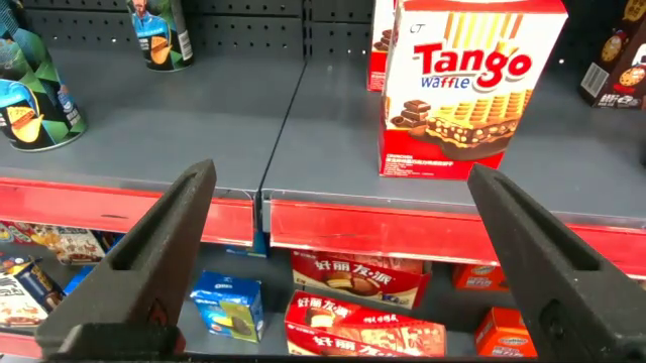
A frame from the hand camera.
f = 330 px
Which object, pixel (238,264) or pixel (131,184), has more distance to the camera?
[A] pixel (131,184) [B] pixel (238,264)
[B] pixel (238,264)
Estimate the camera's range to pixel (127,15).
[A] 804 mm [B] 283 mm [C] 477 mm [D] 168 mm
[C] 477 mm
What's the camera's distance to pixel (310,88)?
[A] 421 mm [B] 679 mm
[A] 421 mm
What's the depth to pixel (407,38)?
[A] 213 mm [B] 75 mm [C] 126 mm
[A] 213 mm
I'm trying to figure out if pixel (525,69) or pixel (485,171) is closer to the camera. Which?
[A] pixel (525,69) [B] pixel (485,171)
[B] pixel (485,171)
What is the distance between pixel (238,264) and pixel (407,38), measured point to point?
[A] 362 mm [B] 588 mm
[B] 588 mm
